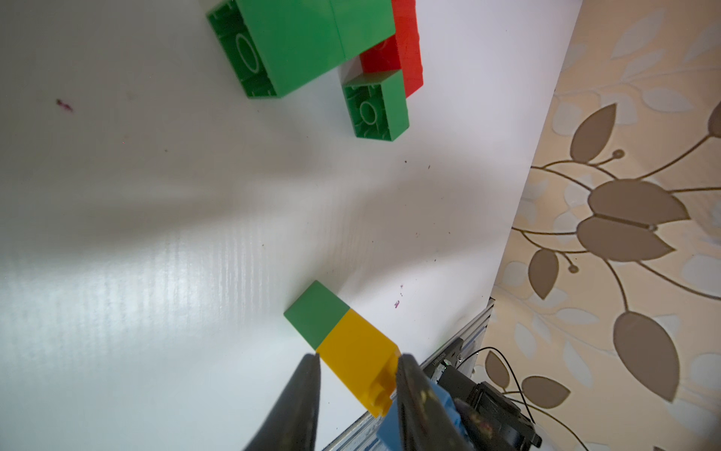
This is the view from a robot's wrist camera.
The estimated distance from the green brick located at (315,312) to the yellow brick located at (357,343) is 0.04 m.
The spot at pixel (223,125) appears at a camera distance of 0.11 m.
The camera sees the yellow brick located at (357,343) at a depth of 0.14 m.
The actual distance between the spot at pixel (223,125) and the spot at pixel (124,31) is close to 0.04 m.
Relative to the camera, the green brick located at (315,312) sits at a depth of 0.16 m.
